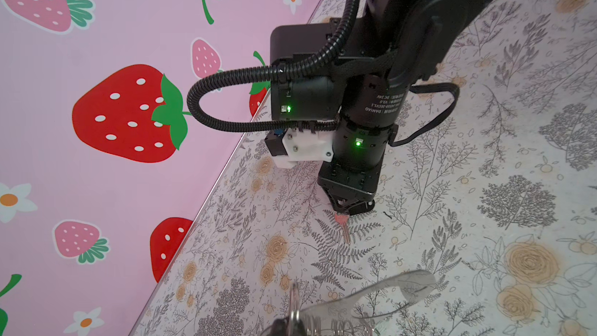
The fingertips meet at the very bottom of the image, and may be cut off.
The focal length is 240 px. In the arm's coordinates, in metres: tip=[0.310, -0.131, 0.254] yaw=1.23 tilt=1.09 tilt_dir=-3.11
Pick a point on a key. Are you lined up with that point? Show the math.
Key: pixel (344, 227)
Going straight down, the gripper lands at: (412, 334)
Offset right in the picture: about -0.063 m
Offset up in the picture: about 0.130 m
Picture right, in the arm's axes = (cos(yaw), sin(yaw)) = (cos(1.23), sin(1.23)) = (0.334, 0.942)
Picture up, in the arm's axes = (-sin(yaw), cos(yaw)) = (-0.942, 0.334)
Move = offset right * picture right + offset up * picture up = -0.063 * (0.334, 0.942) + 0.130 * (-0.942, 0.334) = (-0.144, -0.016) m
New position = tip + move = (0.310, -0.131) + (-0.144, -0.016) = (0.166, -0.147) m
Length of the move = sqrt((-0.144)^2 + (-0.016)^2) = 0.145 m
Lined up (within 0.02 m)? 0.145 >= 0.02, so no
